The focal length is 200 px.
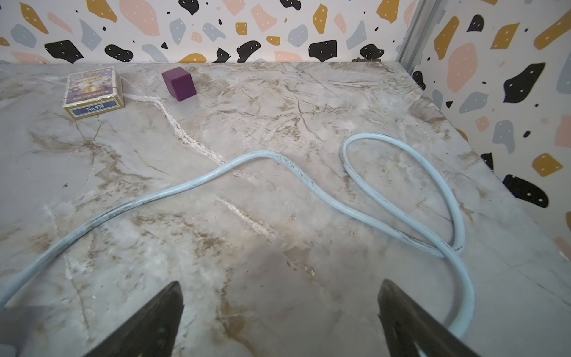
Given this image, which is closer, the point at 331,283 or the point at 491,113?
the point at 331,283

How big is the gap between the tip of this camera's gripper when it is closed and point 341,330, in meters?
0.07

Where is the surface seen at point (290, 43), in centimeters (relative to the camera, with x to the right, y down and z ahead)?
(1.8, -23.9, 38.3)

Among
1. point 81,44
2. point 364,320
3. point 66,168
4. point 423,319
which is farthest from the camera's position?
point 81,44

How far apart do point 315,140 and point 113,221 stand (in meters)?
0.22

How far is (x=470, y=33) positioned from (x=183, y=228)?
447mm

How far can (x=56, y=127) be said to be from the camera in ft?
0.82

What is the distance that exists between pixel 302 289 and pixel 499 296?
5.67 inches

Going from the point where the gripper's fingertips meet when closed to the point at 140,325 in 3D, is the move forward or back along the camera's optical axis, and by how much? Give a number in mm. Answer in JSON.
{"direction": "back", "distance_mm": 27}

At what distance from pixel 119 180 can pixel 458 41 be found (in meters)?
0.49

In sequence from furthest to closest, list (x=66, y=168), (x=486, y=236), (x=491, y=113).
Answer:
(x=491, y=113) → (x=66, y=168) → (x=486, y=236)

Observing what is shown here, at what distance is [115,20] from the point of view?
0.34 metres

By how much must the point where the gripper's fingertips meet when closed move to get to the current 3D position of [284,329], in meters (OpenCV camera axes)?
(0.002, 0.044, 0.037)

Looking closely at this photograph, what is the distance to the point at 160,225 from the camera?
0.17m

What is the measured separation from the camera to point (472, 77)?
290 mm

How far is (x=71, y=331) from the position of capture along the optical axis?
13.0 centimetres

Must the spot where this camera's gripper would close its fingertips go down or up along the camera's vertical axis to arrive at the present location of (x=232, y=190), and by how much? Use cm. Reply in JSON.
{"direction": "up", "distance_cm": 3.8}

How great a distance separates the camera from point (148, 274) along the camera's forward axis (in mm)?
151

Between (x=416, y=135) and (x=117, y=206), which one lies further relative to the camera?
(x=416, y=135)

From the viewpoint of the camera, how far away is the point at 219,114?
0.27 m

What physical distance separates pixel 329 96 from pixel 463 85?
203mm

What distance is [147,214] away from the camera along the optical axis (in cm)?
18.2

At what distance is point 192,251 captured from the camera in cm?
16.2

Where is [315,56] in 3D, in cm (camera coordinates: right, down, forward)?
(7.0, -22.5, 40.0)

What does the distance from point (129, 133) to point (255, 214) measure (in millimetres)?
193

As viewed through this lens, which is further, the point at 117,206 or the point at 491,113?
the point at 491,113

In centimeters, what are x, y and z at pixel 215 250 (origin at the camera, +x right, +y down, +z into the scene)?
(-5.3, 5.6, 16.3)
